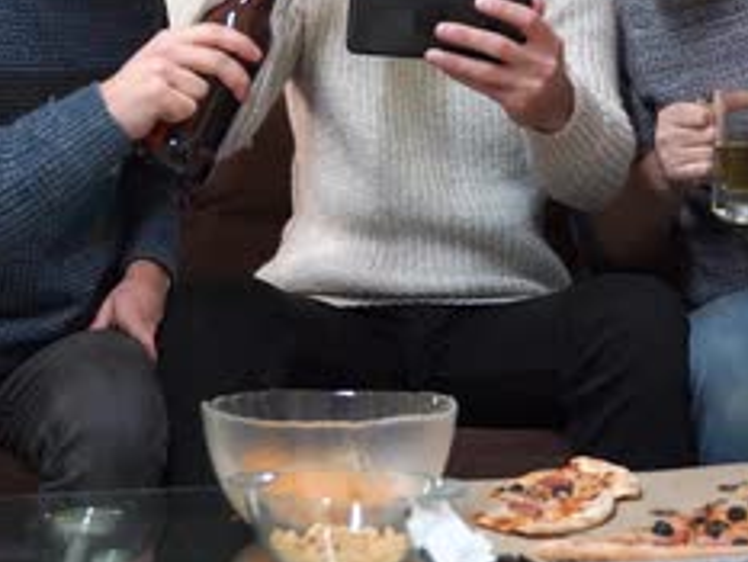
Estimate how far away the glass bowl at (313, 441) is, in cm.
100.4
